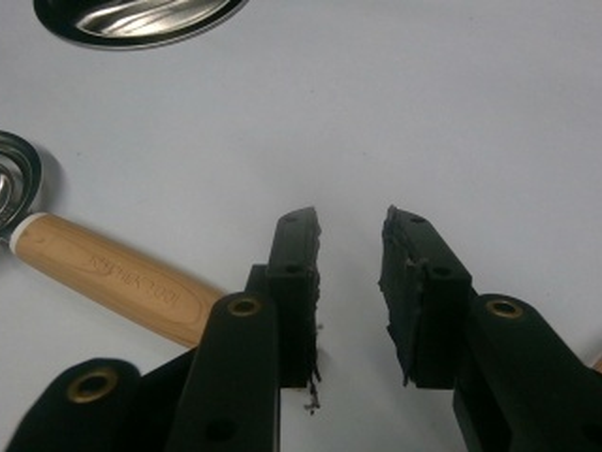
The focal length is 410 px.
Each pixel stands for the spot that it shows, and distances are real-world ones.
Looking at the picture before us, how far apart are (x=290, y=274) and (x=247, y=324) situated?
0.014 meters

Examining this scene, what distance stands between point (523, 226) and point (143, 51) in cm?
22.2

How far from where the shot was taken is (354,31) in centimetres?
24.0

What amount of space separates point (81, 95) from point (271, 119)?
0.349 feet

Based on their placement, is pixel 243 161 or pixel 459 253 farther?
pixel 243 161

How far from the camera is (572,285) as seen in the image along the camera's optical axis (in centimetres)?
15.7

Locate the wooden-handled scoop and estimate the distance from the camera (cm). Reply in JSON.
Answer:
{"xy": [89, 274], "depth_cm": 14.9}

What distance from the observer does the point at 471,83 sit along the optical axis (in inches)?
8.44

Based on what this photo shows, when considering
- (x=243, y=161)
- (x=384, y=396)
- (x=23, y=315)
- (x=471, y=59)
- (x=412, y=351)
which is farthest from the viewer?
(x=471, y=59)

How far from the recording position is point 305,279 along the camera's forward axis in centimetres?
7.8

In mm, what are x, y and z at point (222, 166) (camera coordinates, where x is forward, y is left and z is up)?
(194, 37, 28)

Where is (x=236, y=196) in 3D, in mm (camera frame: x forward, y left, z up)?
(185, 29, 13)

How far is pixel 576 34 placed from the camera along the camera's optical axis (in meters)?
0.230

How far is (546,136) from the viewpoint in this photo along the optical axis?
0.194 meters

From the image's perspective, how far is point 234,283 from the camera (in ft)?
0.540

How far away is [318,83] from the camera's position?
0.717 ft

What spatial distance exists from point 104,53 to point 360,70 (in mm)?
149

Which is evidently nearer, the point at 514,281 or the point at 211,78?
the point at 514,281
